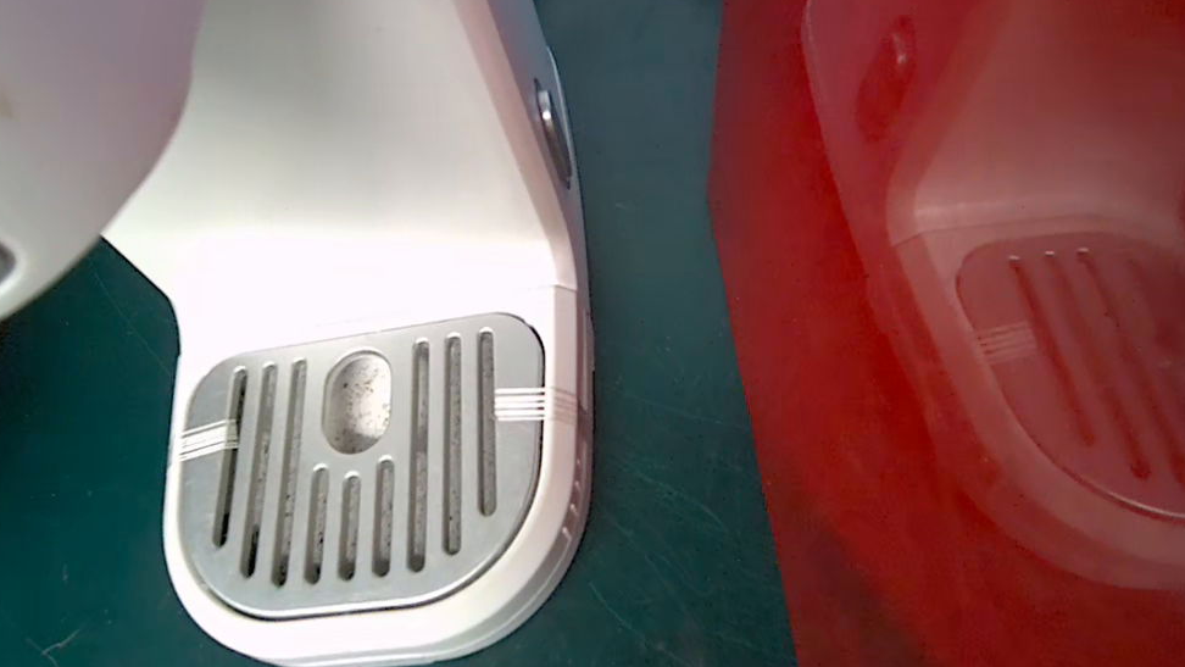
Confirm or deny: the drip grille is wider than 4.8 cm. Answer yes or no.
yes

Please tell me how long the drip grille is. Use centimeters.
I make the drip grille about 10.5 cm.

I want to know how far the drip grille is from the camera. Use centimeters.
Roughly 21.7 cm from the viewpoint.

